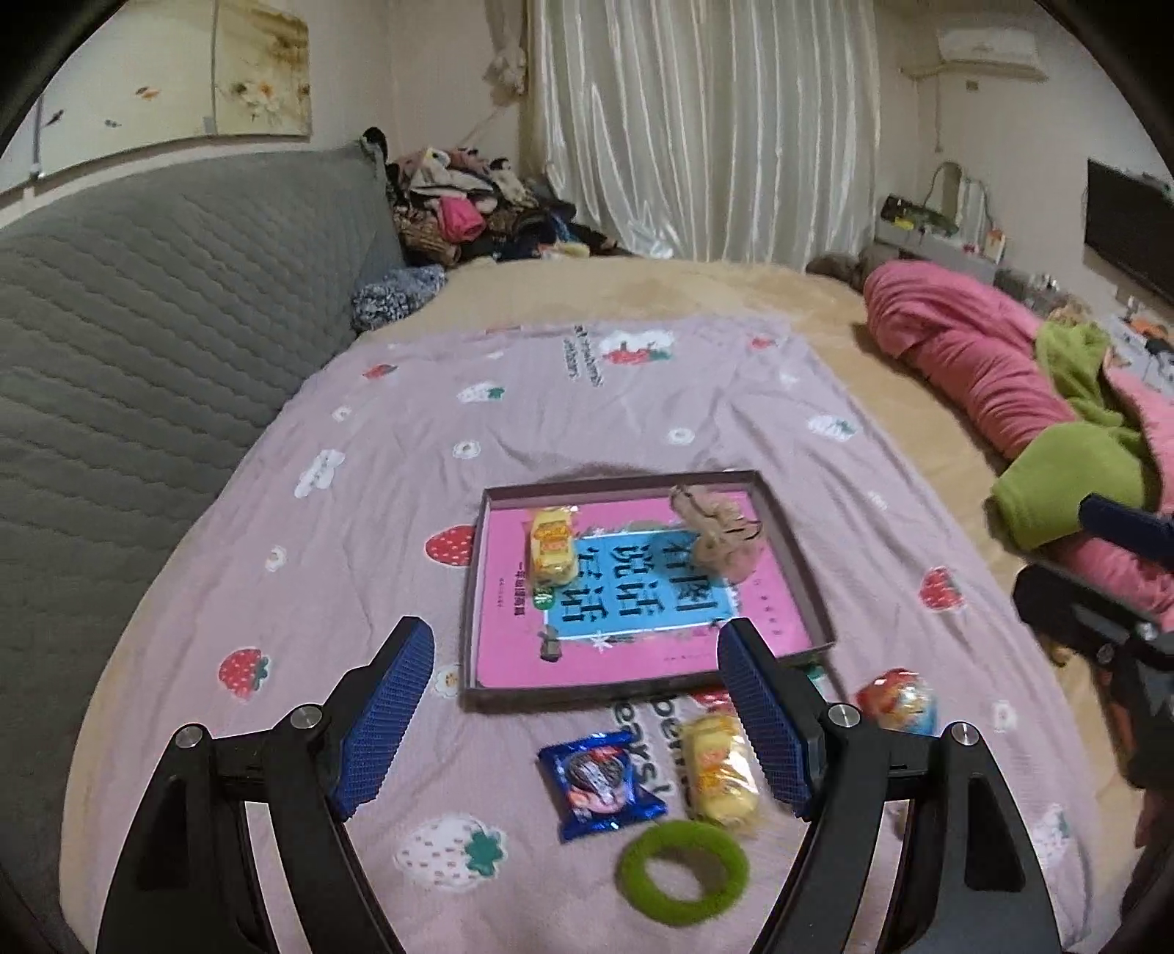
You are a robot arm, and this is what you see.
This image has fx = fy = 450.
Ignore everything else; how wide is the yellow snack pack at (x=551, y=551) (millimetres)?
I'd put it at 43 mm.
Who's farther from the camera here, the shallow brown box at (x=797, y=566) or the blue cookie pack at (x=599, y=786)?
The shallow brown box is farther.
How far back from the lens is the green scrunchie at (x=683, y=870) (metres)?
Looks like 0.218 m.
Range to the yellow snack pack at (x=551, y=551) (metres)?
0.413 m or so.
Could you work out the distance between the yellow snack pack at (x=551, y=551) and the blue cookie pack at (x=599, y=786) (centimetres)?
Best guess: 21.4 cm.
